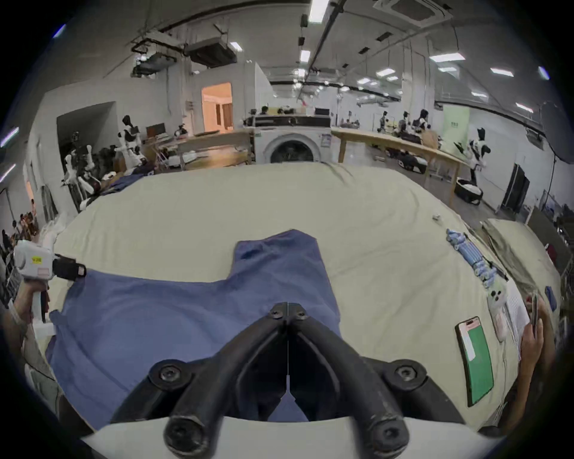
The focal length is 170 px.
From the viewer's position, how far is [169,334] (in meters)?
0.158

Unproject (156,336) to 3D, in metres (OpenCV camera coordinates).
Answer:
(-0.173, 0.142, 0.150)

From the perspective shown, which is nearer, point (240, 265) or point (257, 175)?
point (240, 265)

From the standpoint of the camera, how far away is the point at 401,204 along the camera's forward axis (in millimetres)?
490

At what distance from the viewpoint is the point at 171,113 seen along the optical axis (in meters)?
3.891

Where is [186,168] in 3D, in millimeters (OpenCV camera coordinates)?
(-1034, -630, 1490)

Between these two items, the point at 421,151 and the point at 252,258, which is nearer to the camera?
the point at 252,258

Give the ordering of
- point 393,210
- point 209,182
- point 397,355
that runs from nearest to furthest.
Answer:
point 397,355 < point 393,210 < point 209,182

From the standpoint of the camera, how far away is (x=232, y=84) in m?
4.119

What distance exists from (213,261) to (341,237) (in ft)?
0.879

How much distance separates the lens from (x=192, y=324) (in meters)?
0.177

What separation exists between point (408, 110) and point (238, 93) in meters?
5.775

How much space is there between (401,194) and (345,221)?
364 millimetres

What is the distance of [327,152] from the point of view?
1.221m

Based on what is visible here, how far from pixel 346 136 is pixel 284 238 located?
3.901ft

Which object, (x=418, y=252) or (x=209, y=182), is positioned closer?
(x=418, y=252)

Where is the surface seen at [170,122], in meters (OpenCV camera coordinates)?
(-3.896, -3.590, 4.049)

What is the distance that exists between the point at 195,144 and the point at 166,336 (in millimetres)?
1535

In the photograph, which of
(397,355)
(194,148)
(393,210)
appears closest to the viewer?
(397,355)

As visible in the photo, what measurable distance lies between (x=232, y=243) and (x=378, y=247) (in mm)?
306

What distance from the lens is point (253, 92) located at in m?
4.434

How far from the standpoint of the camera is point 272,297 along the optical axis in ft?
0.707

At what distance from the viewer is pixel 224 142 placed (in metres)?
1.278
